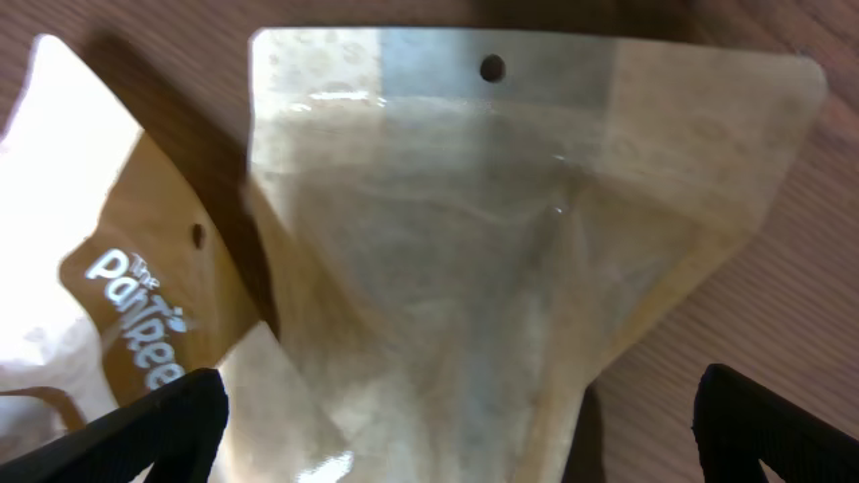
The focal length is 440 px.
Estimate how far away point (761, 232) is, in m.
0.170
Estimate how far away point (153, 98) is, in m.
0.151
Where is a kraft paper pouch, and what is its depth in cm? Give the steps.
Position in the image: (517, 180)
Endpoints: (267, 254), (727, 257)
Size in pixels = √((727 - 267)² + (257 - 254)²) = 460 px
Actual size ≈ 17.6 cm
Depth = focal length × actual size / size in pixels = 440 × 17.6 / 460 = 16.8 cm
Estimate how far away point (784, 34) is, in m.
0.165
